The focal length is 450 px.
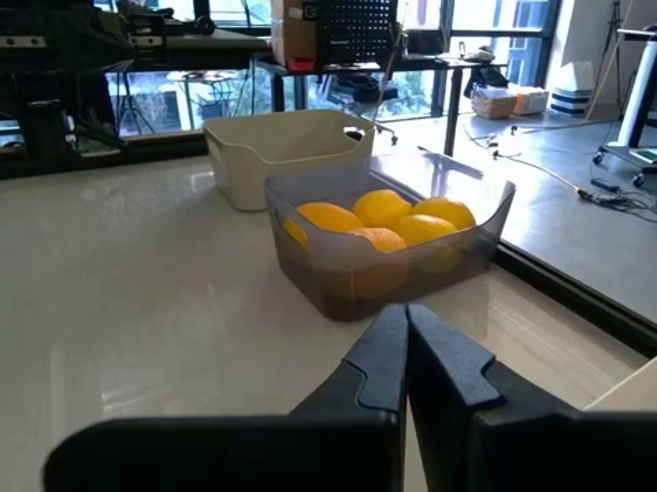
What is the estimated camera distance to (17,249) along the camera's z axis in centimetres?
45.0

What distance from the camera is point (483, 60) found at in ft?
9.669

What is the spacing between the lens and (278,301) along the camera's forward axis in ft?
1.203

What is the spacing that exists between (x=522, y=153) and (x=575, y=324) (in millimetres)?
3736

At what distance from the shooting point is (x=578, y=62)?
4907 mm

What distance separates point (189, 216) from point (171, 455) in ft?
1.653

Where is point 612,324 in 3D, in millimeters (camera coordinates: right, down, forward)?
(218, 61, 319)

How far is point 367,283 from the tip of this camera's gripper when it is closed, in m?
0.219

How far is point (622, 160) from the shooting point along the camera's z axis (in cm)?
345.2

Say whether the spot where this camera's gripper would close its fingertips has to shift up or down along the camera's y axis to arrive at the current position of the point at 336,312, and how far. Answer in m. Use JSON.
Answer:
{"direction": "down", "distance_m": 0.032}

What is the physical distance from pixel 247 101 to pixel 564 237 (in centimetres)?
238.1

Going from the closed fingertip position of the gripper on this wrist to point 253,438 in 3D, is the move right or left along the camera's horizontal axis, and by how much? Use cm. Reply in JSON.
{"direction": "left", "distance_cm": 2.7}

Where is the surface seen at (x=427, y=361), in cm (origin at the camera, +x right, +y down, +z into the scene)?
(1.8, 2.1, 7.8)

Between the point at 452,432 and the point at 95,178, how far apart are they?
0.664 metres

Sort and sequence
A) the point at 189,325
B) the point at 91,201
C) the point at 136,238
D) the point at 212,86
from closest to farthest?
the point at 189,325 < the point at 136,238 < the point at 91,201 < the point at 212,86

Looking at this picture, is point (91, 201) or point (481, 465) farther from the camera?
point (91, 201)

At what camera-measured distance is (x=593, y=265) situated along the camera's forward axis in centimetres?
202.4

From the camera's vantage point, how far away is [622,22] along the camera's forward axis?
4.728 m

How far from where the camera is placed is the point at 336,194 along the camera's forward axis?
435 millimetres

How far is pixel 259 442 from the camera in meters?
0.035

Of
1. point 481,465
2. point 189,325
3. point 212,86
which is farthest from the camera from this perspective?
point 212,86

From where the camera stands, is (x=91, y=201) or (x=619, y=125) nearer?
(x=91, y=201)

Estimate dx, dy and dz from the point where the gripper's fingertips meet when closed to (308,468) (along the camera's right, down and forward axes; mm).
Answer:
(-22, -1, -72)

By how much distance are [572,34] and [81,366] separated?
19.403 feet

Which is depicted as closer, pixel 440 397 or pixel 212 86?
pixel 440 397

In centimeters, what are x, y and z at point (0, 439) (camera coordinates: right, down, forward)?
(-17.7, 10.5, 25.5)

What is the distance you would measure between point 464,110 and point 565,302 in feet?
16.286
